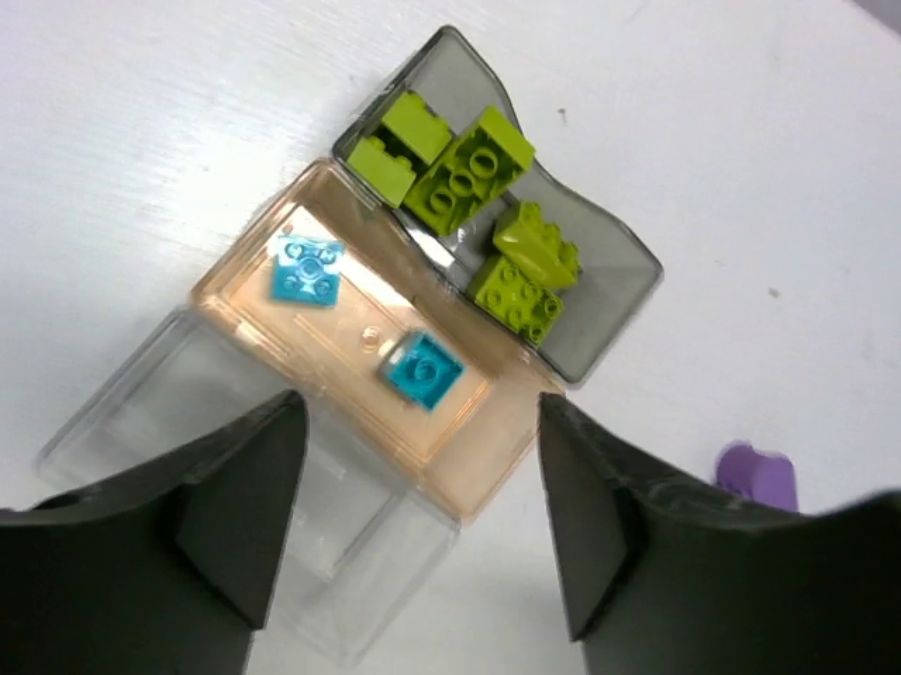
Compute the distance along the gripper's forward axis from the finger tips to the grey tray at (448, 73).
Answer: 6.9 in
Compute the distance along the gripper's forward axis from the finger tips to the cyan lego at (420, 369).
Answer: 3.6 in
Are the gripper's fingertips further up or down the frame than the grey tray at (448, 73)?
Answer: down
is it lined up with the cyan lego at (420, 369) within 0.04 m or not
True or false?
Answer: false
